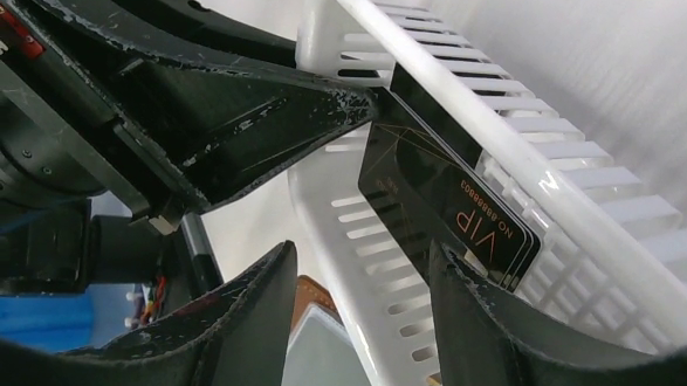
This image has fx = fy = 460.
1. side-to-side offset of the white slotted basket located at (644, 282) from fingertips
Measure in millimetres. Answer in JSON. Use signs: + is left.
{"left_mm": -56}
